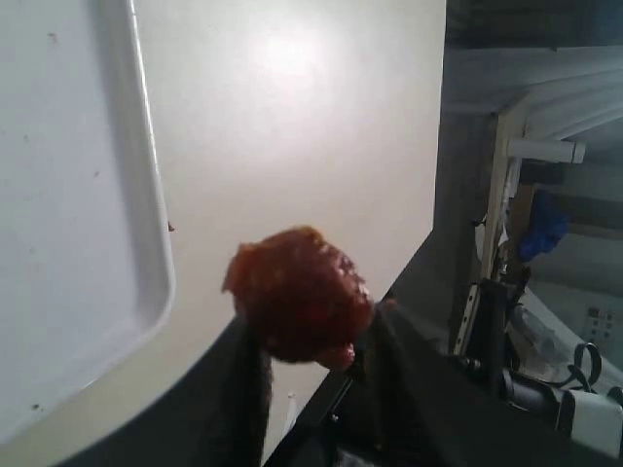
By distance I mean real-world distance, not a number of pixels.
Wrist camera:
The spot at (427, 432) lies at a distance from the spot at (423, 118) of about 75 centimetres.
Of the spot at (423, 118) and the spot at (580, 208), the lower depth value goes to the spot at (423, 118).
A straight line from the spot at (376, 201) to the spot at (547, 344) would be 224 centimetres long.
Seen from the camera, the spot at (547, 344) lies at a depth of 246 centimetres.
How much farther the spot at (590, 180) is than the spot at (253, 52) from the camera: 258 centimetres.
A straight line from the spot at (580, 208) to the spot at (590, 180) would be 26 centimetres long.
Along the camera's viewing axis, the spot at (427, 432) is 7 centimetres out.
